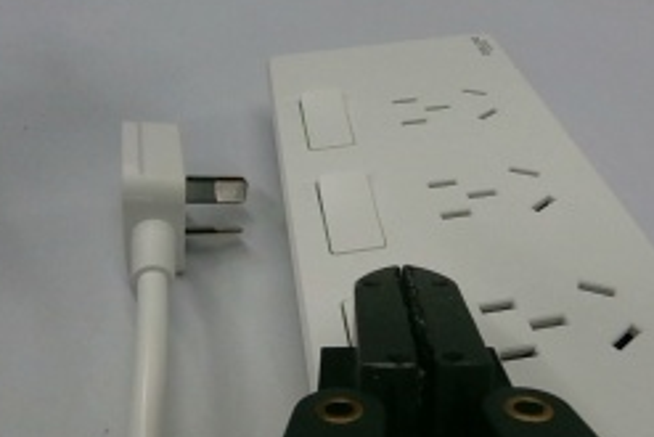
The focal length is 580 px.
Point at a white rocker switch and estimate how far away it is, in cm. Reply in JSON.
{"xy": [348, 207], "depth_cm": 14.6}
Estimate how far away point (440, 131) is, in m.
0.17
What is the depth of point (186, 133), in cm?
22.0
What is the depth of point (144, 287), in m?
0.14
